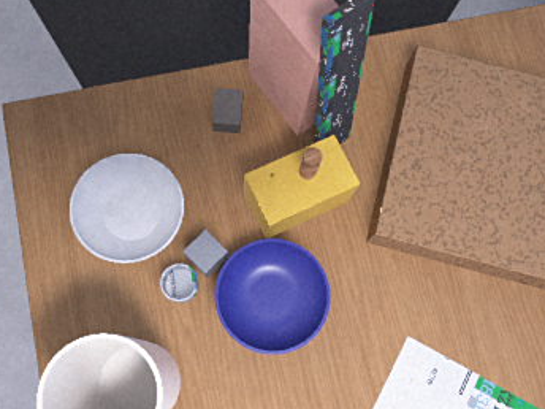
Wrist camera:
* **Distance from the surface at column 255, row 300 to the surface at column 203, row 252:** 6.7 cm
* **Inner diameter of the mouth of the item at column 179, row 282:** 3.1 cm
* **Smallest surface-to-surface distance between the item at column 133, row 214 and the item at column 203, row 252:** 1.4 cm
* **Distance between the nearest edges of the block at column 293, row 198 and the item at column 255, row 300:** 0.6 cm
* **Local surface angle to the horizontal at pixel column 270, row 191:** 0 deg
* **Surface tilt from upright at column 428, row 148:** 90 deg
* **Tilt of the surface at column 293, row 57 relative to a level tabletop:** 90 deg
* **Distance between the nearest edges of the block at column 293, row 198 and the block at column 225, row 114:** 5.8 cm
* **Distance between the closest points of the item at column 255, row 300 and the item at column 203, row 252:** 0.5 cm
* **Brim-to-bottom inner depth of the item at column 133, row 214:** 2.2 cm
